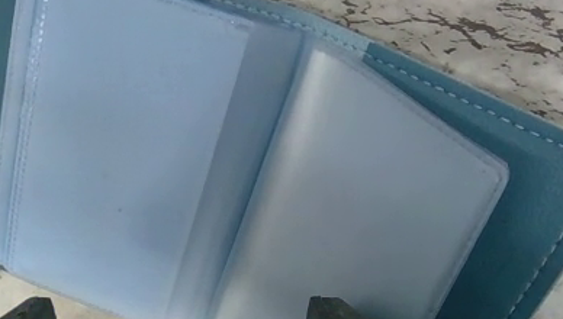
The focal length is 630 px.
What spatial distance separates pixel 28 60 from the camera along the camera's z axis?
145 millimetres

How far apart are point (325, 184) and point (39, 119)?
70 millimetres

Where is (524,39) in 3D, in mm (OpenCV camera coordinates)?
(52, -25, 146)

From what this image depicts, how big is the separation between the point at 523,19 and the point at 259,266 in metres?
0.082

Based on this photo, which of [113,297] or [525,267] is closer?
[525,267]

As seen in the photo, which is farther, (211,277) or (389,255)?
(211,277)

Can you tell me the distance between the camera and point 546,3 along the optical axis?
0.469 feet

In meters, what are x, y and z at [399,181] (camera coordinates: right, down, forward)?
(0.025, 0.005, 0.137)

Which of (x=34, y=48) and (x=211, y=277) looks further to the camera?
(x=211, y=277)

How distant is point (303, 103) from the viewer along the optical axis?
0.489 feet

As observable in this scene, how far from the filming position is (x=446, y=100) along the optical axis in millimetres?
136

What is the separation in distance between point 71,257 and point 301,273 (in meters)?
0.060

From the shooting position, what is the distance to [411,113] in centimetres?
13.5

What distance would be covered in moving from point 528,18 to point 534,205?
0.041 meters

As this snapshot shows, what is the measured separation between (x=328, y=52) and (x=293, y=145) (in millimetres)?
22

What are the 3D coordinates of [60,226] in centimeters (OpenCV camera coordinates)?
(-5.7, 1.7, 15.7)

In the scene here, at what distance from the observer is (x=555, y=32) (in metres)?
0.144

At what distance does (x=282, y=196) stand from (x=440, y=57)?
0.048 meters

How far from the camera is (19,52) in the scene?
0.144 metres

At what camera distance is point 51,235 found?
158 mm

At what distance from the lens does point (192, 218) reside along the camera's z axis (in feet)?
0.508
